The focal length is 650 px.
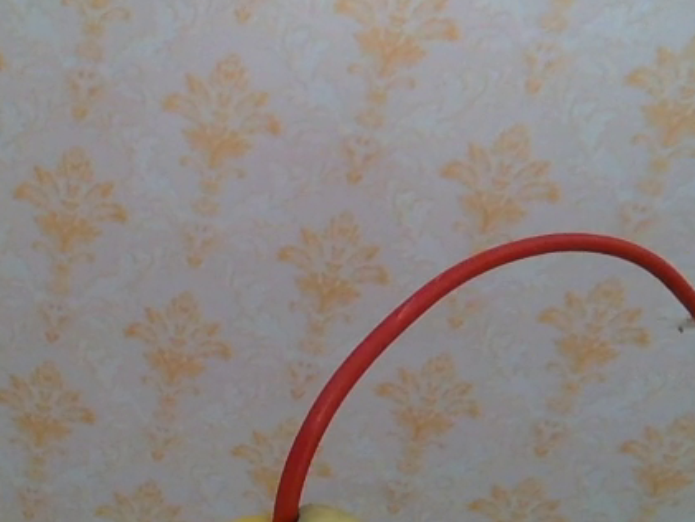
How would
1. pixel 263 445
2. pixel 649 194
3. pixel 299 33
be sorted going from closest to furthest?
pixel 299 33
pixel 649 194
pixel 263 445

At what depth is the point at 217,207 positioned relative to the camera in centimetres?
33.5

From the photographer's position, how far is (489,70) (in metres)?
0.325

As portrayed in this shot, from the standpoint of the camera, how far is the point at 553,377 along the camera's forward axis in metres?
0.364

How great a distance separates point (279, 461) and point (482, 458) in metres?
0.117

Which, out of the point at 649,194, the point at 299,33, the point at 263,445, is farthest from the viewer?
the point at 263,445

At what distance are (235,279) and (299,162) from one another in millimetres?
71

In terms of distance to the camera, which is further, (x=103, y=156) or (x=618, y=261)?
(x=618, y=261)

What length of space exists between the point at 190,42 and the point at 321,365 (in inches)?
7.09

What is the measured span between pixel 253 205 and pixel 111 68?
9.7cm

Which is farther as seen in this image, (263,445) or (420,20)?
(263,445)

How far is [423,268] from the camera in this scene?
347 millimetres

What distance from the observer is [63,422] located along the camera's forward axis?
0.360m

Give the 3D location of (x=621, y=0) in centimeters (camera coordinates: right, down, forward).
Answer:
(12.6, -12.0, 32.1)

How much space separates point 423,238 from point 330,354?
0.263ft

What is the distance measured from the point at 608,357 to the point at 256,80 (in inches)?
9.32

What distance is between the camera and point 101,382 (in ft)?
1.164

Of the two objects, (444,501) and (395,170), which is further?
(444,501)

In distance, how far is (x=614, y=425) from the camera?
37.2 cm

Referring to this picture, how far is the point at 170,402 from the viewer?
359mm

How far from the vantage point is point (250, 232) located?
1.111 ft

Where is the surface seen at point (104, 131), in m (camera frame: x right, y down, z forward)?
(-0.123, -0.066, 0.323)

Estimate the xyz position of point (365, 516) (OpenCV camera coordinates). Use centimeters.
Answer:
(1.1, 15.3, 38.1)
